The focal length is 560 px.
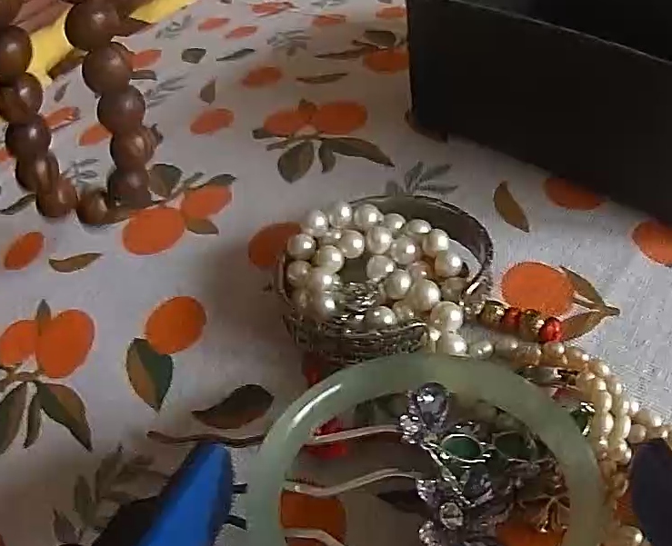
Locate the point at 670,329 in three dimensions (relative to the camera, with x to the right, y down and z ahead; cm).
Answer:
(9.3, 1.5, 13.7)

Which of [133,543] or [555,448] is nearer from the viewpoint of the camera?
[133,543]

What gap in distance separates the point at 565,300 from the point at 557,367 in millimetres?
33

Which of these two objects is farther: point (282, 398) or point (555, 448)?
point (282, 398)

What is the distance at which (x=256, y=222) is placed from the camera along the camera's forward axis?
19.2 centimetres

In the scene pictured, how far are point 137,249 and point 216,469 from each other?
0.113 m

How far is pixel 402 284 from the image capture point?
14.0cm

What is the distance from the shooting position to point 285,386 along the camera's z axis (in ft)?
0.478

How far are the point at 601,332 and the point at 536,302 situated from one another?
21mm

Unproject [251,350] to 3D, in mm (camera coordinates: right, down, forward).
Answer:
(-24, 21, 155)

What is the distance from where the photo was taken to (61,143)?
0.857ft

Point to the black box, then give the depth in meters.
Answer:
(595, 73), 0.147 meters

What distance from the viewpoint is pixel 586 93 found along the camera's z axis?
154mm

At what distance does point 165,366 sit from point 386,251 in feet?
0.235

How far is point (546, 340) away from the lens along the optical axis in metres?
0.136

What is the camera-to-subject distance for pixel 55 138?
26.6cm

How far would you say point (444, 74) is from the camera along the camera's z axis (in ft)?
0.624

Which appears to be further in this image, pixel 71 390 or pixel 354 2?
pixel 354 2
